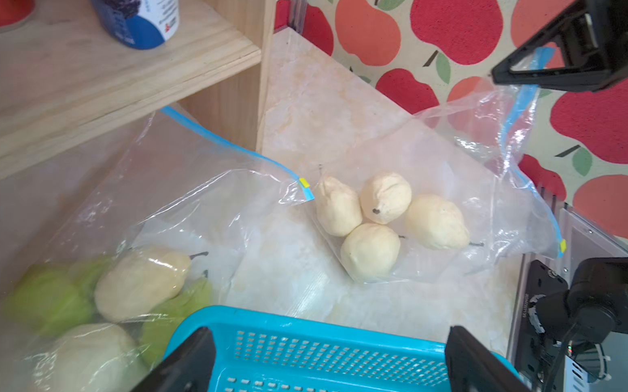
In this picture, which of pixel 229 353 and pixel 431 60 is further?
pixel 431 60

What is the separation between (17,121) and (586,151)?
2.669 ft

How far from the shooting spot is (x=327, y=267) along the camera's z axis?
40.5 cm

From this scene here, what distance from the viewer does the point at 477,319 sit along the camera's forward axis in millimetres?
414

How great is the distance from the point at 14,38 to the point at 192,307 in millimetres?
254

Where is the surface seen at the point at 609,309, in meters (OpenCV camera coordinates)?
(0.373, 0.135, 0.322)

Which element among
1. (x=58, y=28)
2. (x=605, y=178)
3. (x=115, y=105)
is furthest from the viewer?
(x=605, y=178)

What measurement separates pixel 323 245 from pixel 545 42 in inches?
13.25

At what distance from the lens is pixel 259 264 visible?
1.274ft

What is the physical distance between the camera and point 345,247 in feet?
1.215

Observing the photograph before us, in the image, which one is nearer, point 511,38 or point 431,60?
point 511,38

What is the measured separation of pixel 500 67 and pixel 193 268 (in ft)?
1.309

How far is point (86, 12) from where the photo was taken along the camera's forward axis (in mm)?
245

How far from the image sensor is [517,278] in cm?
46.4

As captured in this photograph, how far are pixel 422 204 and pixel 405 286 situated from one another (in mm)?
140

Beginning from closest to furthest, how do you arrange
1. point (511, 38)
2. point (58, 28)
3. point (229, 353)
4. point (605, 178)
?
1. point (58, 28)
2. point (229, 353)
3. point (511, 38)
4. point (605, 178)

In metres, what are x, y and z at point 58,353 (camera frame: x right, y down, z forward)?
(-0.213, 0.123, 0.249)

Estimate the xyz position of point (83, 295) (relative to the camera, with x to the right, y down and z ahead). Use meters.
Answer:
(-0.222, 0.090, 0.283)

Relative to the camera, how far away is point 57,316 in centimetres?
26.9

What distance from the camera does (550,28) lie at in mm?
203

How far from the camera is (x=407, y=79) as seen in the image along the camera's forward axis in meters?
0.649

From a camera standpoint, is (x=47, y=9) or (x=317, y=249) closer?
(x=47, y=9)

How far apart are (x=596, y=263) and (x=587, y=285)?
0.039m
